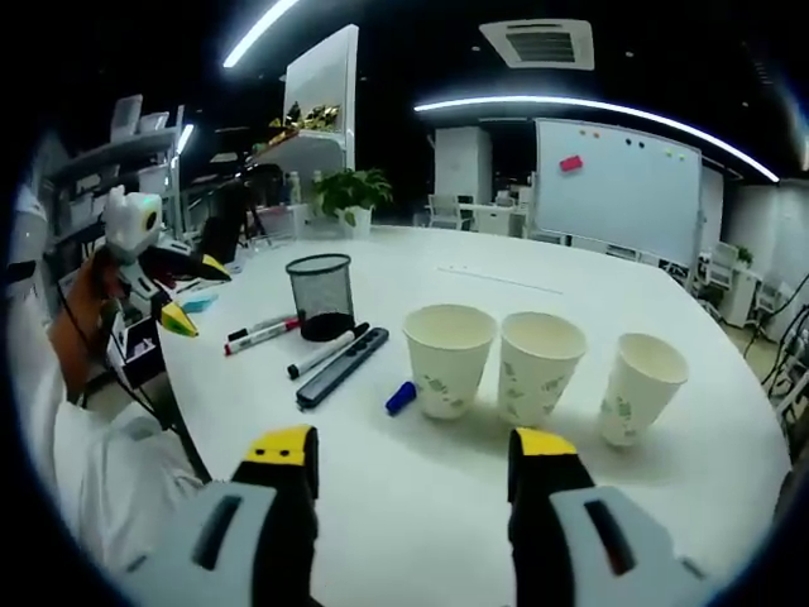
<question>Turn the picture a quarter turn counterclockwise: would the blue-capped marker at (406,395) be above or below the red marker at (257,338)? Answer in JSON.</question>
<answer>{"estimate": "above"}</answer>
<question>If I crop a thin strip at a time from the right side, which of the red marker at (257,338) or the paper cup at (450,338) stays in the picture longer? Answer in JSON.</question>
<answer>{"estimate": "the red marker"}</answer>
